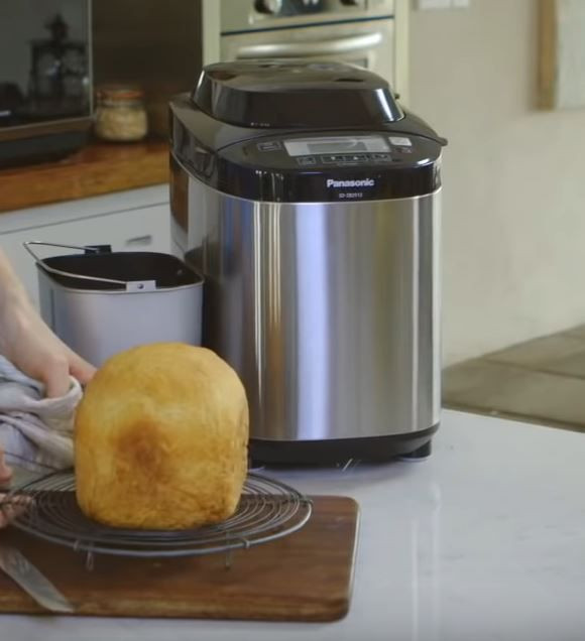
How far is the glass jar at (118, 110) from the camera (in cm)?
499.9
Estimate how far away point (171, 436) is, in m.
2.172
